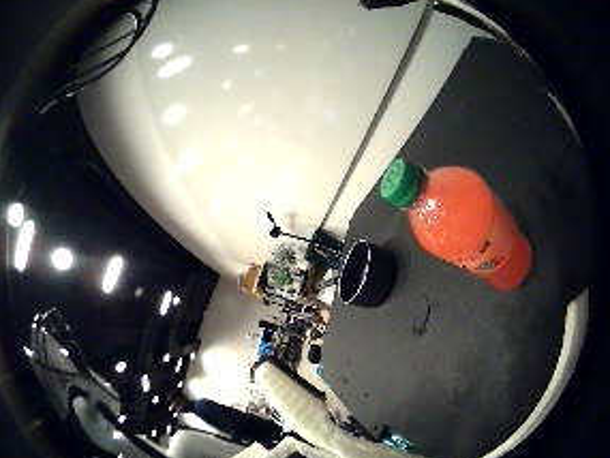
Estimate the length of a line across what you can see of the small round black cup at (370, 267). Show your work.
Physical size: about 16.0 cm
Edges: (358, 304), (377, 247)
Size in pixels = sqrt((377 - 358)^2 + (304 - 247)^2) = 60 px
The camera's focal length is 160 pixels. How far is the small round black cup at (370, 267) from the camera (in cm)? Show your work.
Depth = focal length * physical size / size in pixels = 160 * 16.0 / 60 = 42.7 cm
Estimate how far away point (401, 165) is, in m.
0.09
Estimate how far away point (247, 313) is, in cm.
641.4
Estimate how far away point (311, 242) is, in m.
1.37
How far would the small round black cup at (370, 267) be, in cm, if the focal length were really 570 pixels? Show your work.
Depth = focal length * physical size / size in pixels = 570 * 16.0 / 60 = 152.0 cm
